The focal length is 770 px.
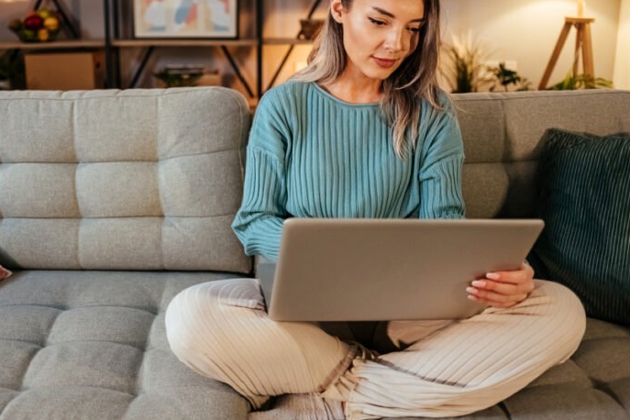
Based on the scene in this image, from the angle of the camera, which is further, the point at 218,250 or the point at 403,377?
the point at 218,250

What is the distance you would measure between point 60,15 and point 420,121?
3499mm

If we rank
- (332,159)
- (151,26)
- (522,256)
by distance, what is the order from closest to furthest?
1. (522,256)
2. (332,159)
3. (151,26)

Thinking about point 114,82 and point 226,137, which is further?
point 114,82

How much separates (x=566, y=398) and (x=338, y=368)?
1.30ft

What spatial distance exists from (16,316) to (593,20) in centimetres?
362

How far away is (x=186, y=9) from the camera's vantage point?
14.0 ft

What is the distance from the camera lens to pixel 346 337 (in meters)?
1.52

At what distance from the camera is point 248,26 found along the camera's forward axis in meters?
4.57

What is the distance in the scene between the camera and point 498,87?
457cm

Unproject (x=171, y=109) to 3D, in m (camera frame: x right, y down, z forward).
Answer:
(-0.34, -0.24, 1.82)

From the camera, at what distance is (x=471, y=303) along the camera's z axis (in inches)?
53.8

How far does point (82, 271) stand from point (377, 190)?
0.78m

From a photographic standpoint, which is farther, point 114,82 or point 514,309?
point 114,82

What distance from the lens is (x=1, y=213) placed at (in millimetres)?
1850

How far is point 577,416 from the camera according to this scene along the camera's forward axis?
1350mm

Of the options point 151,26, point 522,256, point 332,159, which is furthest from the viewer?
point 151,26

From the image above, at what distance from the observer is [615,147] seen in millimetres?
1705

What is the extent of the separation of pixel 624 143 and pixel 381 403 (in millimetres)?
806

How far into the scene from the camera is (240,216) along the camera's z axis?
160 centimetres

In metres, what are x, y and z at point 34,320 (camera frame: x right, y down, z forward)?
(-0.58, 0.23, 1.58)

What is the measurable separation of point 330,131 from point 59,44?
10.1ft

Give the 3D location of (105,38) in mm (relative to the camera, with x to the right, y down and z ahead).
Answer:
(-1181, -962, 4239)
